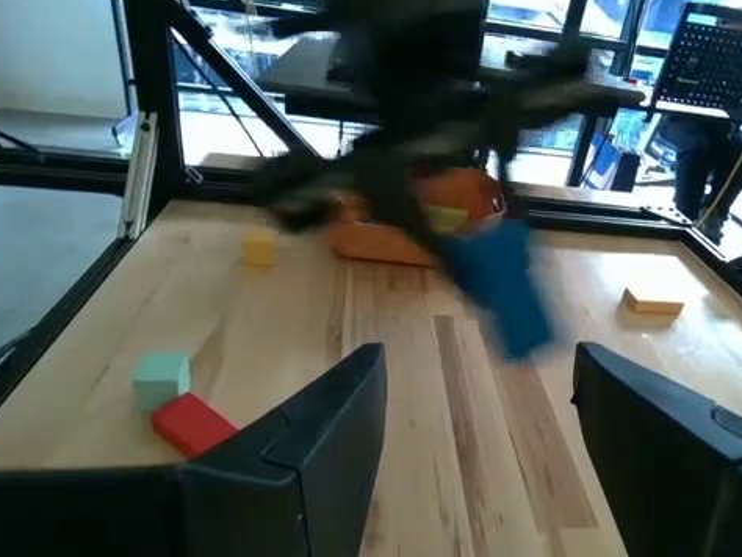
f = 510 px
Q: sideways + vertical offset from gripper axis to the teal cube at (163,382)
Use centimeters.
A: Left 20.0 cm; down 13.5 cm.
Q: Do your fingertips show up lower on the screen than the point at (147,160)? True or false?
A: True.
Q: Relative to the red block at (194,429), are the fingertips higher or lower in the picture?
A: Higher.
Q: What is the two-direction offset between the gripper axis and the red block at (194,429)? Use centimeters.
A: Left 17.3 cm; down 15.8 cm.
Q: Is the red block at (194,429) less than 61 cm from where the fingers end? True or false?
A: True.
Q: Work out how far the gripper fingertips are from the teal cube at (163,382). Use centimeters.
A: 31.5 cm.
